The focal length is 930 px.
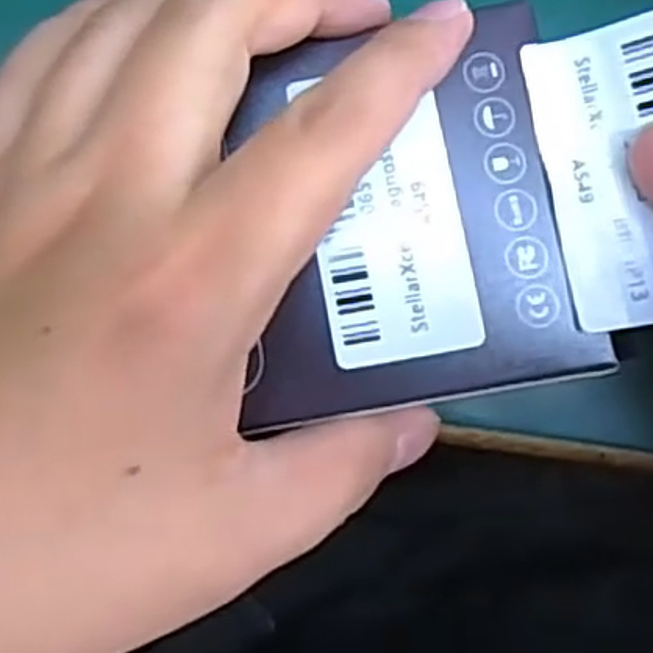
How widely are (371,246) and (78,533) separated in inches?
3.19

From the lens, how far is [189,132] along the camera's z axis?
15.6cm

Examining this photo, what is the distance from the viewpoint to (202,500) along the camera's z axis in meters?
0.162

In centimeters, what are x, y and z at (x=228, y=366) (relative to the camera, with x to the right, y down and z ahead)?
(-1.6, 0.6, 15.4)

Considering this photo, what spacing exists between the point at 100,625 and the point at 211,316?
0.050 metres

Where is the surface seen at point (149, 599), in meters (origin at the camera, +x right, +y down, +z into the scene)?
(-0.029, 0.042, 0.157)

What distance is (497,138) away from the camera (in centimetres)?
19.3

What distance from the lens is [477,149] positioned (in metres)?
0.193

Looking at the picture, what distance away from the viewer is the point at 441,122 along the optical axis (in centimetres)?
19.3

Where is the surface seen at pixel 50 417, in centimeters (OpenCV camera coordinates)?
(-4.2, 1.3, 14.2)

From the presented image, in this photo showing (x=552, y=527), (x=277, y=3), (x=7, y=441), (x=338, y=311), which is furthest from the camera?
(x=552, y=527)

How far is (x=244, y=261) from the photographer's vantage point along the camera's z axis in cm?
14.8

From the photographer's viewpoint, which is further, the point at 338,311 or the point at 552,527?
the point at 552,527

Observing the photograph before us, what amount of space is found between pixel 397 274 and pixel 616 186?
0.047 m

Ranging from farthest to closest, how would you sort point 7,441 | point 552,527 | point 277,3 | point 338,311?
1. point 552,527
2. point 338,311
3. point 277,3
4. point 7,441

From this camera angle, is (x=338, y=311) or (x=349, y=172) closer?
(x=349, y=172)

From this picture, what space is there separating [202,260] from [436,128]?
0.070m

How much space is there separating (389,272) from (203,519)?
2.45 inches

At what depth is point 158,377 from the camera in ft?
0.475

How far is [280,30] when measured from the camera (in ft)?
0.563

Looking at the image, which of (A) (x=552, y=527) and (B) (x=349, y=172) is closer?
(B) (x=349, y=172)

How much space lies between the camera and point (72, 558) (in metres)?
0.146
